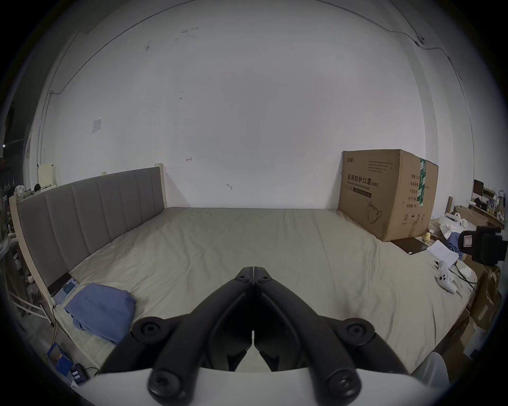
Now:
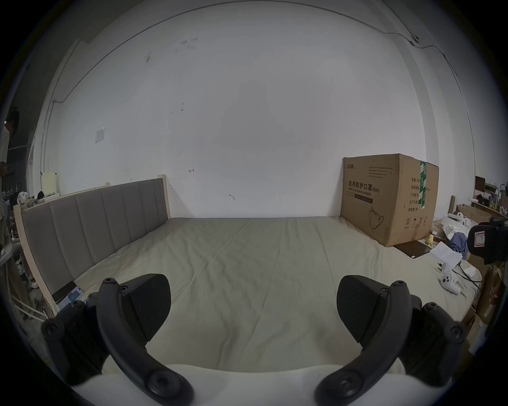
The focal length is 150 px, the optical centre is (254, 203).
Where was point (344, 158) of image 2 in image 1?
[343, 152]
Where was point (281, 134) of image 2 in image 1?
[281, 125]
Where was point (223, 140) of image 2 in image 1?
[222, 129]
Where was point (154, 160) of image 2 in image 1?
[151, 148]
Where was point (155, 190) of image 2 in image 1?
[152, 179]
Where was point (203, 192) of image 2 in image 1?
[200, 181]
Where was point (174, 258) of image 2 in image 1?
[170, 247]
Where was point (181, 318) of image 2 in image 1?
[177, 309]
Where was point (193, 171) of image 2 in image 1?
[191, 160]
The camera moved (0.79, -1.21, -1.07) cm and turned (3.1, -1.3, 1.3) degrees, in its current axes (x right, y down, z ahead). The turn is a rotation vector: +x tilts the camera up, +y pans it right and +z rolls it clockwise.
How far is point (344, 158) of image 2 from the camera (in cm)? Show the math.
In image 1: (343, 152)
Lens distortion: too large to triangulate
Estimated depth ≈ 108.3 cm
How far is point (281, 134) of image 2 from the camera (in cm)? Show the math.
In image 1: (281, 125)
Lens distortion: too large to triangulate
Estimated depth ≈ 106.8 cm
